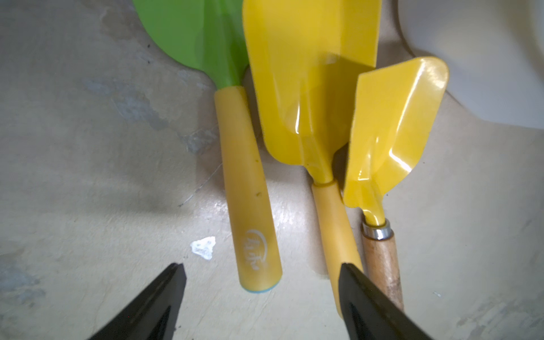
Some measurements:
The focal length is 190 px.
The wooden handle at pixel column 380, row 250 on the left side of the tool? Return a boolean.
False
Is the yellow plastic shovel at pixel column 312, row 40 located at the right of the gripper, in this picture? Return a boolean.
True
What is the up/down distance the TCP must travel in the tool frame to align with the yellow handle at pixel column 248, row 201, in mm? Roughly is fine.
30 millimetres up.
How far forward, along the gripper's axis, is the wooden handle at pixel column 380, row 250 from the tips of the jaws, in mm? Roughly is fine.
35 millimetres.
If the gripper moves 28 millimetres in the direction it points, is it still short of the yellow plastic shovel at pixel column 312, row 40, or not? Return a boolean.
True
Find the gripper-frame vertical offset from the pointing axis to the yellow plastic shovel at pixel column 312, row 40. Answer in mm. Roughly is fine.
97 millimetres up.
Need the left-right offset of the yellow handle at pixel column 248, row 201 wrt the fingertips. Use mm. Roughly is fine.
7 millimetres to the left.
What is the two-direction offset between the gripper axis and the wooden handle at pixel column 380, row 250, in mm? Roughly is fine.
86 millimetres to the right, 27 millimetres down.
